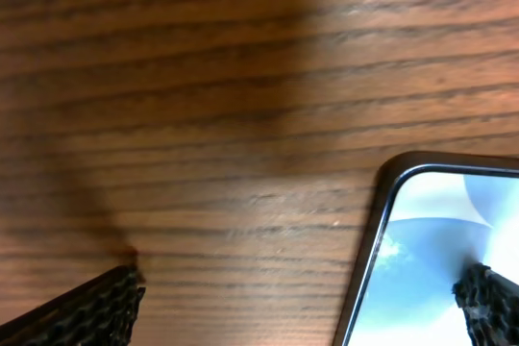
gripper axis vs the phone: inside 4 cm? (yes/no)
No.

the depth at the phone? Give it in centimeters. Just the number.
8.6

